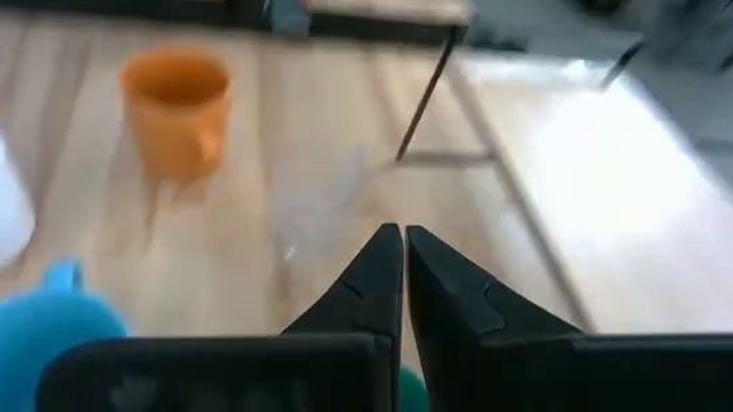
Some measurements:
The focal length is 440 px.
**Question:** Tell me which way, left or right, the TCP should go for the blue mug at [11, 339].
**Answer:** Left.

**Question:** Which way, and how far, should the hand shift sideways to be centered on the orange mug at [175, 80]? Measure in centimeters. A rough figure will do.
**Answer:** 19 centimeters left.

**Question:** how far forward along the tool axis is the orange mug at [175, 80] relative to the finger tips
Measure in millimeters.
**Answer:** Roughly 297 millimeters.

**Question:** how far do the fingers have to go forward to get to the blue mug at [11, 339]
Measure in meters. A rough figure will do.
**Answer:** Roughly 0.09 meters.

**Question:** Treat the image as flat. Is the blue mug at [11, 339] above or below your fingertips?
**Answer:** Below.

